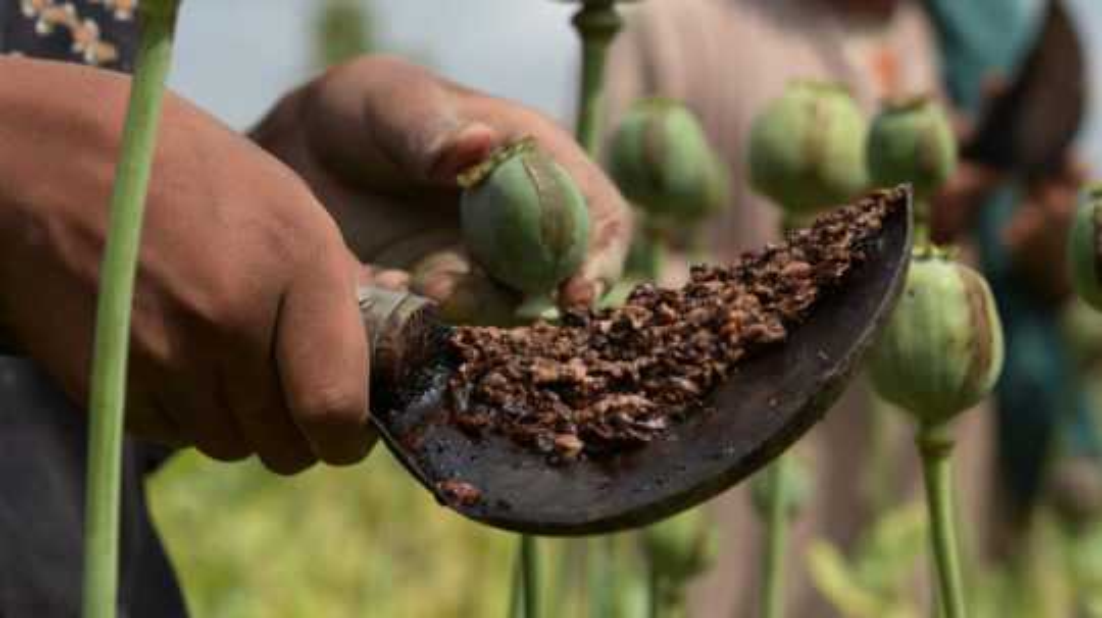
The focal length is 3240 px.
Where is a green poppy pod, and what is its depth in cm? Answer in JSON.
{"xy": [939, 341], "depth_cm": 91.1}
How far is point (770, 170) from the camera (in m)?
1.160
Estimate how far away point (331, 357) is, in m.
0.800
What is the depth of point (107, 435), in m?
0.724
